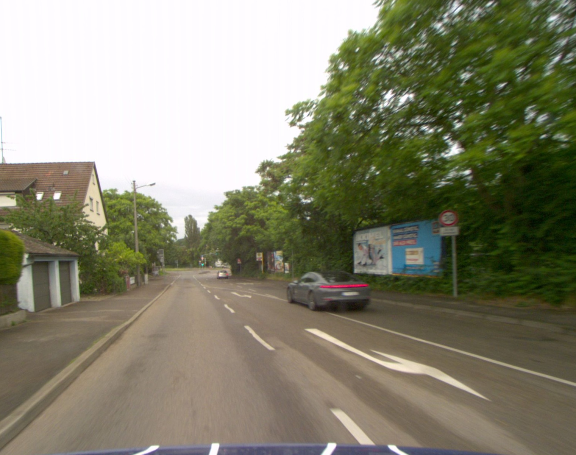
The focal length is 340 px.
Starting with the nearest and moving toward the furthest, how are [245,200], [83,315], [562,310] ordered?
[562,310]
[83,315]
[245,200]

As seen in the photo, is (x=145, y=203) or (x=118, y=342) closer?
(x=118, y=342)

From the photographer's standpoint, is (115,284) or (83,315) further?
(115,284)

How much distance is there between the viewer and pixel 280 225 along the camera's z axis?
29.1 meters

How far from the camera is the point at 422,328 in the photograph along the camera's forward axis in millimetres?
9609

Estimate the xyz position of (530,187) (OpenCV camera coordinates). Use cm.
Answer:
(566, -86, 1002)

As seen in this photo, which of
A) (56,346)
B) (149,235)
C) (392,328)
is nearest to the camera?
(56,346)

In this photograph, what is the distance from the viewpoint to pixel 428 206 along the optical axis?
15.3 m

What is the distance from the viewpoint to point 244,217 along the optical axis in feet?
139

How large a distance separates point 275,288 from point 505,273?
16.2m

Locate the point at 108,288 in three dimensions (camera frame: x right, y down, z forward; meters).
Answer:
(-11.80, 3.87, 20.46)

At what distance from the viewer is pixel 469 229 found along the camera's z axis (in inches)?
590

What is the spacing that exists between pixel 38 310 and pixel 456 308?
15142mm

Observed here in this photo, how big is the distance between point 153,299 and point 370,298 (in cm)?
1261

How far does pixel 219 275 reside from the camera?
54.9 meters

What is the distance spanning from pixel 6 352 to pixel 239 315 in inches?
286

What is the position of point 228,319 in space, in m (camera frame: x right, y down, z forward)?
(-2.02, 3.05, 11.08)

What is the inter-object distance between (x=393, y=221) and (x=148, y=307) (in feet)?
41.4

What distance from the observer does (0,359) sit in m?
5.06

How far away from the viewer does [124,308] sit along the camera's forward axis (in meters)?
13.8

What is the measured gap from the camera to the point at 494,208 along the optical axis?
12.3 m

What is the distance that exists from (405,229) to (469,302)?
17.9 feet

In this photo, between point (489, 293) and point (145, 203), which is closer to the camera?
point (489, 293)
